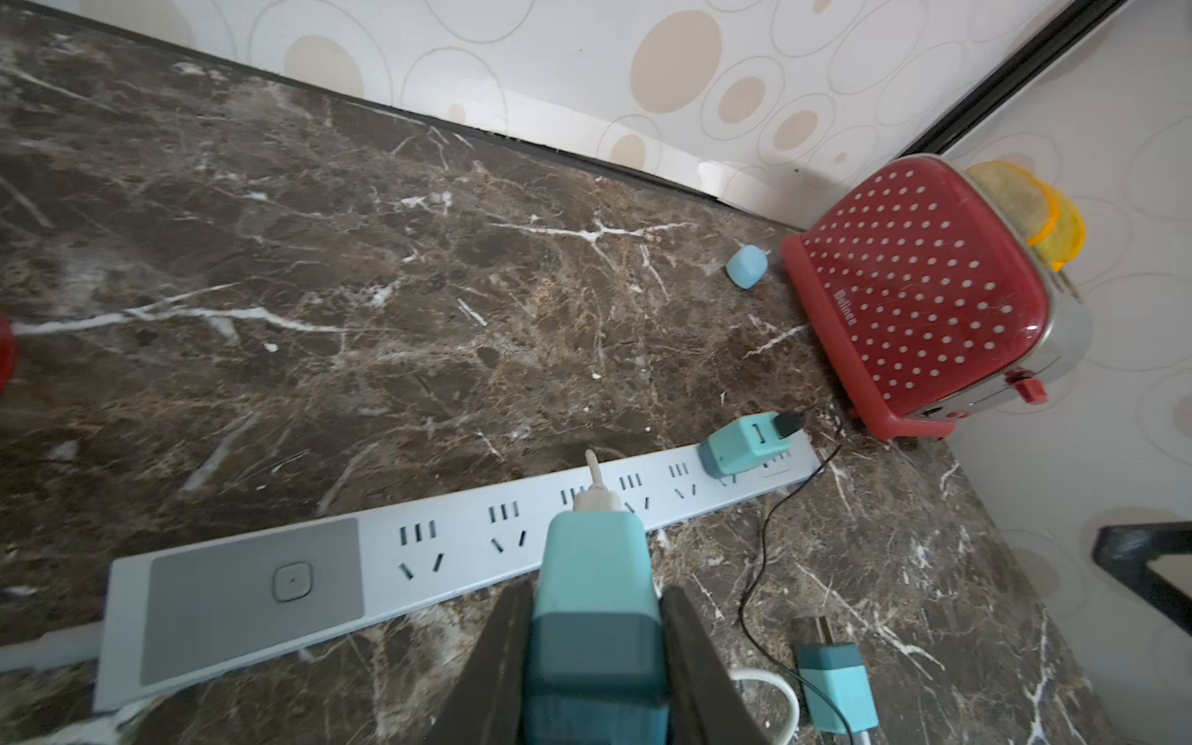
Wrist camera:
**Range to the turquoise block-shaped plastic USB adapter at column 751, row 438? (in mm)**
Around 262 millimetres

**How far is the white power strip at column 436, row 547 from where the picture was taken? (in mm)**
Around 194 millimetres

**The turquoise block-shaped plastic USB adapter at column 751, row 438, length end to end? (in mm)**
Around 69 millimetres

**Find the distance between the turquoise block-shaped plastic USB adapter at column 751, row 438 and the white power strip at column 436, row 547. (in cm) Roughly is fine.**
Around 19 centimetres

